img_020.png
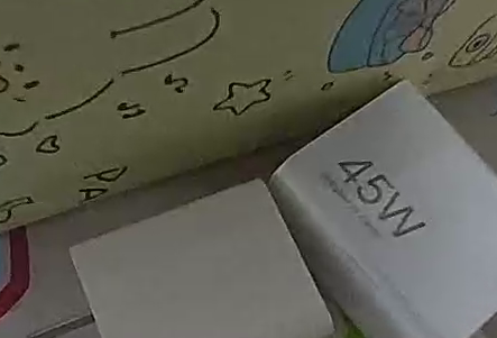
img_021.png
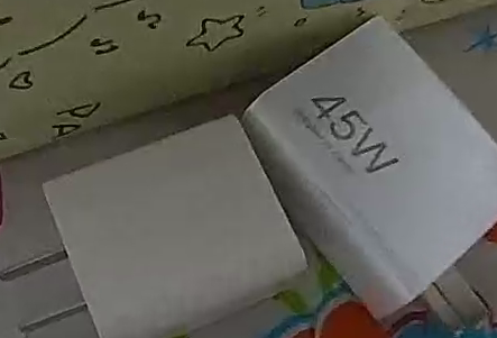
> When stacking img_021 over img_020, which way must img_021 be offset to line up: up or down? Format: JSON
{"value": "down"}
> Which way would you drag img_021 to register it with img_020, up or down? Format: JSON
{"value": "down"}
